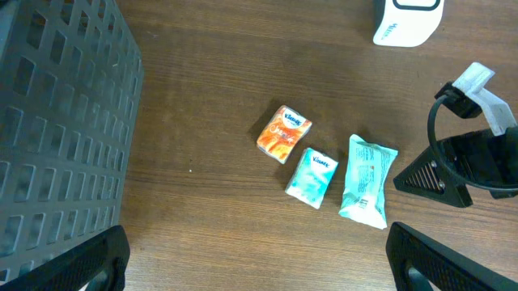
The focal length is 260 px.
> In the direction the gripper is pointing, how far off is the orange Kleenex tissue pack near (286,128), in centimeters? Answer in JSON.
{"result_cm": 29.8}
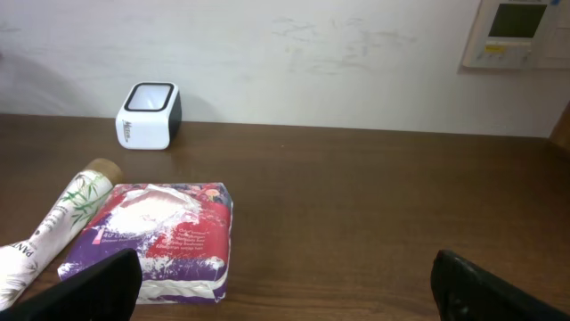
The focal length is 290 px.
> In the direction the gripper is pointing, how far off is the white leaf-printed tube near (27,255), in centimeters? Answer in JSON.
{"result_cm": 12.6}
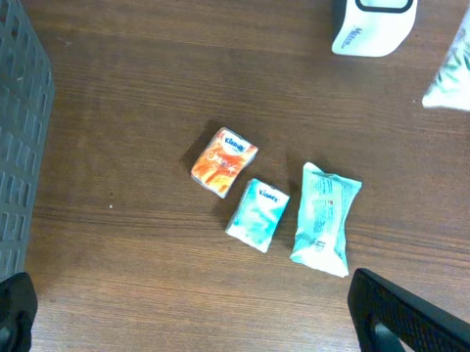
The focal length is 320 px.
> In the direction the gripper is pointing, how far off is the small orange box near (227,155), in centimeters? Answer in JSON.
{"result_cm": 29.6}
